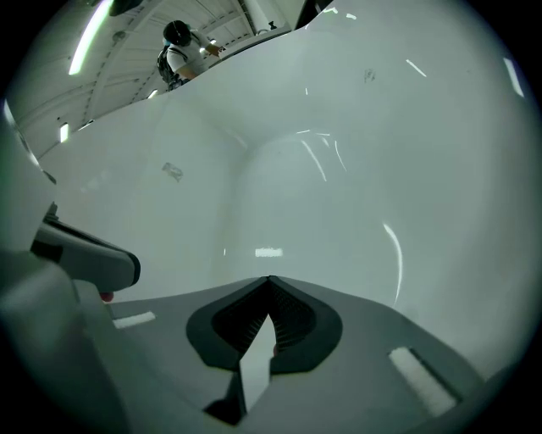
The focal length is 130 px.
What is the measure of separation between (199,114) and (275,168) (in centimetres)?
43.6

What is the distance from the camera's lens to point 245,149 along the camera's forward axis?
2.000ft

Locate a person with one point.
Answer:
[183,51]

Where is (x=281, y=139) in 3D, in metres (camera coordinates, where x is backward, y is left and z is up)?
(-0.592, -0.056, 0.384)

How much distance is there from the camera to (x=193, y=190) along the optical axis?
33.4 centimetres

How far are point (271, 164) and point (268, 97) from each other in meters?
0.42

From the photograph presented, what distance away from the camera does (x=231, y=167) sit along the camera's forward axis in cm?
50.7

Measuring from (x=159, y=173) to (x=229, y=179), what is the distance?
0.820ft

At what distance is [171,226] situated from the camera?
25.6 cm

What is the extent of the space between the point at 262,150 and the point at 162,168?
463 mm

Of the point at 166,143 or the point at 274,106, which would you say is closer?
the point at 166,143

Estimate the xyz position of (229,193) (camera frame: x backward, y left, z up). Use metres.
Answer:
(-0.446, 0.147, 0.077)

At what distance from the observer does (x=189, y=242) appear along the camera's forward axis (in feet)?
0.93

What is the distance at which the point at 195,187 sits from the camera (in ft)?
1.12

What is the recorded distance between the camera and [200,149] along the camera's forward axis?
0.40 meters

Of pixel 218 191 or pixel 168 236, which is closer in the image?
pixel 168 236

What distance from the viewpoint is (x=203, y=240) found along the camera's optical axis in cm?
31.6

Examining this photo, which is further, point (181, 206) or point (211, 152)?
point (211, 152)
